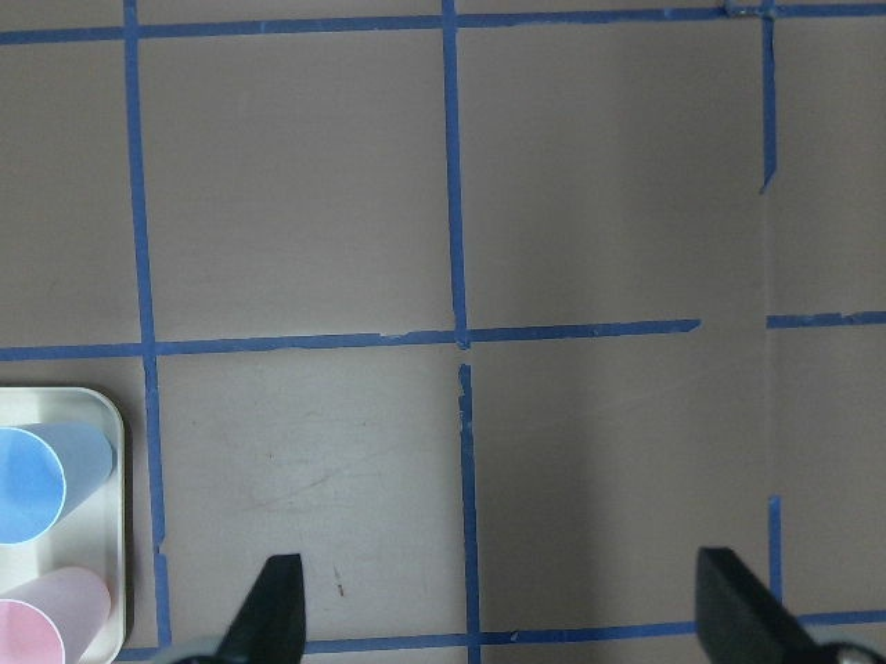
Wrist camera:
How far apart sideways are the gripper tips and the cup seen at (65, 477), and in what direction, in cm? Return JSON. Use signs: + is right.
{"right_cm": -26.7}

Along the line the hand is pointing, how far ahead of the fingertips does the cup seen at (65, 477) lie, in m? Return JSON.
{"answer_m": 0.261}

